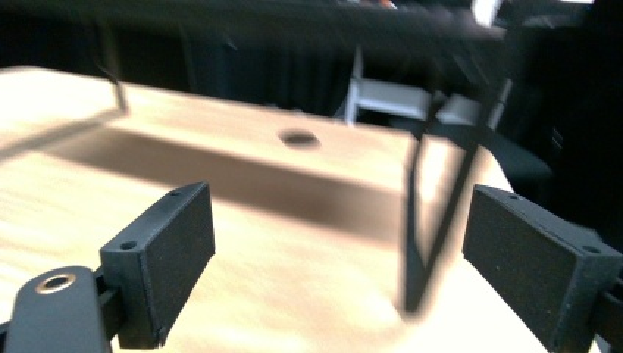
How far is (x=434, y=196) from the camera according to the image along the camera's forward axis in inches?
12.41

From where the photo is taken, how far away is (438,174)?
0.36 metres

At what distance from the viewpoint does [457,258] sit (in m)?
0.24

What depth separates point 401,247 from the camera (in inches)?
9.58

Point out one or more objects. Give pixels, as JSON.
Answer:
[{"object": "rack leg", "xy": [415, 277]}]
